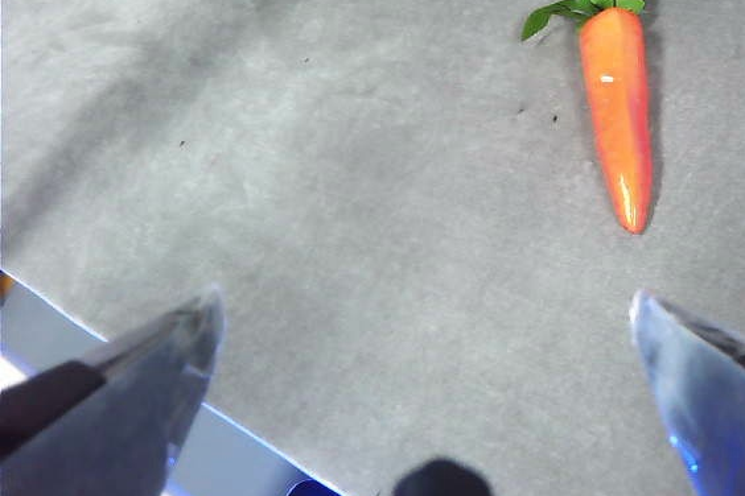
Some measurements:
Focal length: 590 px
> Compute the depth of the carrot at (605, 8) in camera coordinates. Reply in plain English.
It's roughly 38.1 cm from the lens.
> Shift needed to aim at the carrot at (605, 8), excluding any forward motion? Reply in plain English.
I'd say 11.1 cm to the right and 4.4 cm up.
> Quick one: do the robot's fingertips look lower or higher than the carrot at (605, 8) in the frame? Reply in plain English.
The robot's fingertips are lower in the frame.
